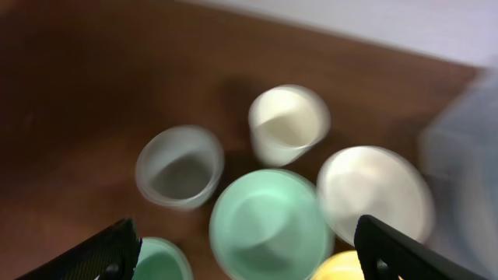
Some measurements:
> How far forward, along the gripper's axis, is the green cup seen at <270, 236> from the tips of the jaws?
The green cup seen at <270, 236>: 5.7 inches.
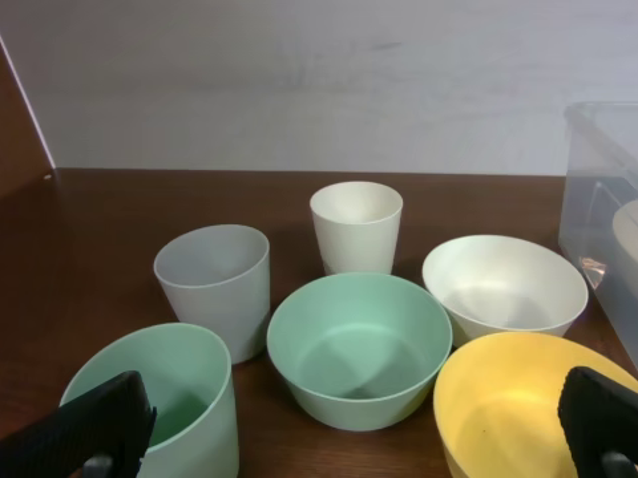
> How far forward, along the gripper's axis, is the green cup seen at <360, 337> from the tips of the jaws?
The green cup seen at <360, 337>: 7.6 inches.
